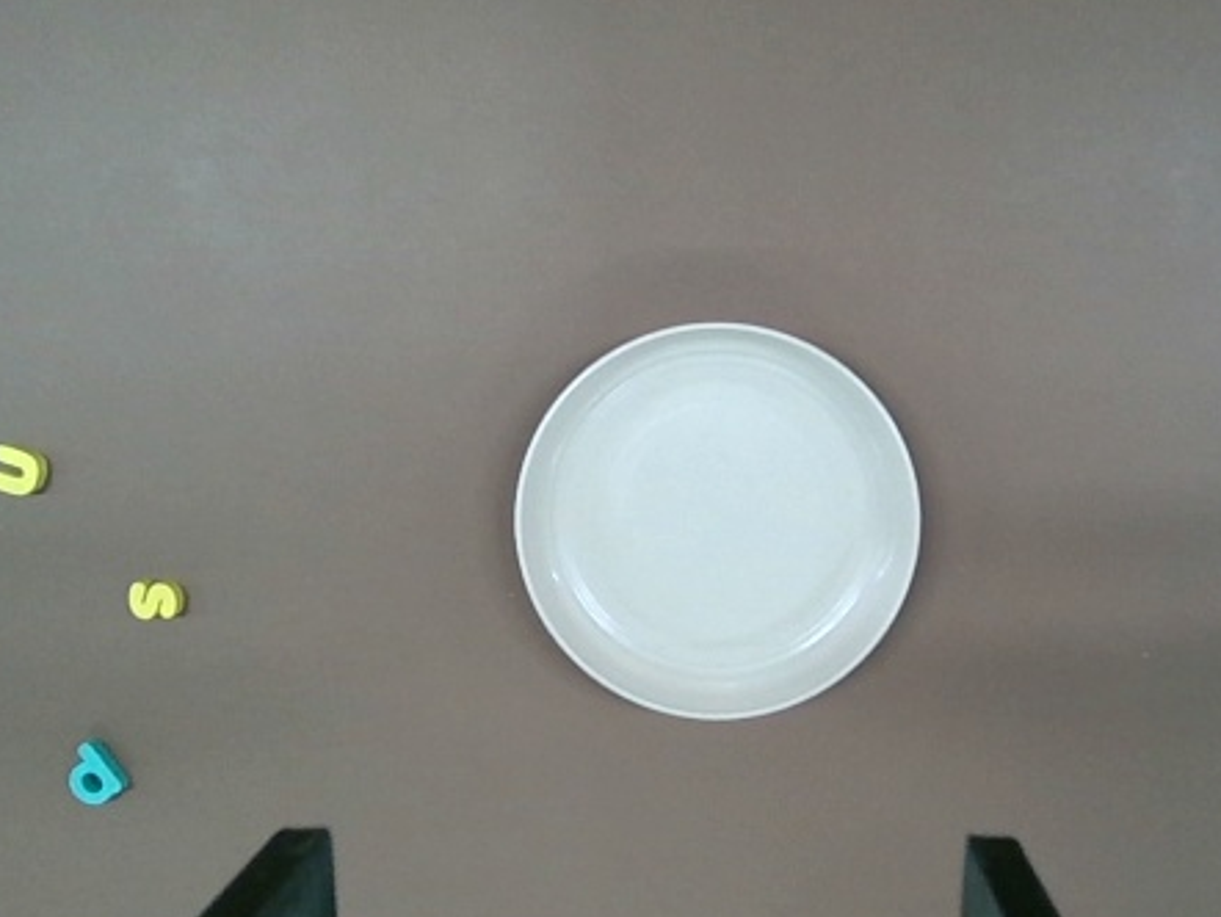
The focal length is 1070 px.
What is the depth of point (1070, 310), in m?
0.533
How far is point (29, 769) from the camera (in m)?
0.569
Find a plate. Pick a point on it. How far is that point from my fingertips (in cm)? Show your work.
Where the fingertips would meet: at (657, 860), depth ≈ 16.4 cm
Plate: at (716, 487), depth ≈ 53.9 cm
Forward = object depth - fingertip depth = 53.9 - 16.4 = 37.5 cm
Right of the fingertips ≈ 0.5 cm
Down from the fingertips ≈ -5.1 cm
Straight-line distance = √(forward² + right² + down²) = √(37.5² + 0.5² + (-5.1)²) = 37.8 cm
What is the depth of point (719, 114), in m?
0.519
